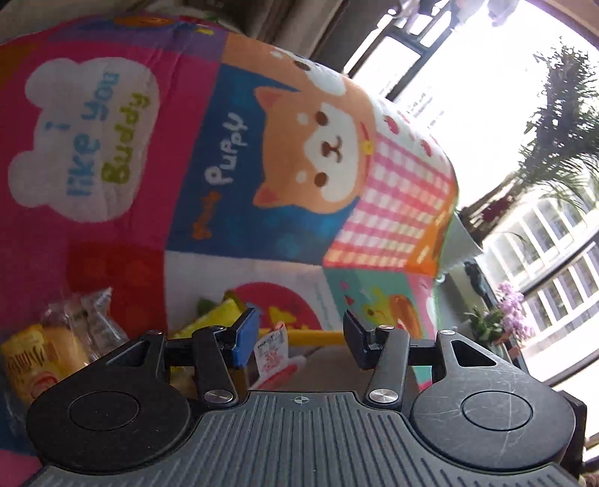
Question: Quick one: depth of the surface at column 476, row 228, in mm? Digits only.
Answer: 1378

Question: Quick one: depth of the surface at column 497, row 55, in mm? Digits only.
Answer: 1371

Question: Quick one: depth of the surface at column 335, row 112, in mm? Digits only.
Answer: 278

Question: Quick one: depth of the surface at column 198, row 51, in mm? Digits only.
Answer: 197

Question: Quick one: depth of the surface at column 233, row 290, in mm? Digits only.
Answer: 273

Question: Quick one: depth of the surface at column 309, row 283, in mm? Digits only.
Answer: 338

